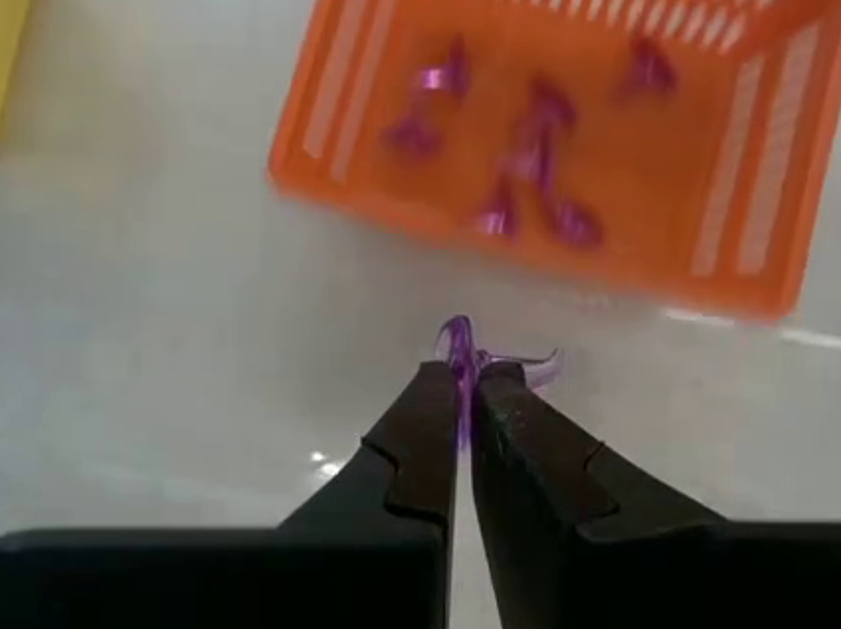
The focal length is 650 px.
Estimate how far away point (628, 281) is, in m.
0.187
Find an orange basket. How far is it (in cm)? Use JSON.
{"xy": [576, 115], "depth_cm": 23.7}
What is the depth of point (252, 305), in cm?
23.8
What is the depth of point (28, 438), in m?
0.237
